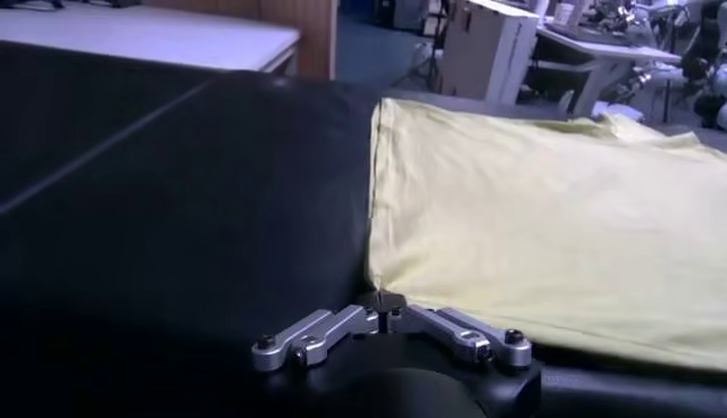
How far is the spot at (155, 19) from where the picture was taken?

41.7 inches

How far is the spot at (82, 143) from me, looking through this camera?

16.9 inches

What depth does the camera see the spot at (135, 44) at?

32.3 inches

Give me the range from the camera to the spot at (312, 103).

24.0 inches

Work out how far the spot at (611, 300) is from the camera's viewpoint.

12.0 inches

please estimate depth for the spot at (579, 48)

53.1 inches

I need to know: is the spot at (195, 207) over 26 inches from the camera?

No

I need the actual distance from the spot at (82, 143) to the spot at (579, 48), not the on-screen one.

60.4 inches

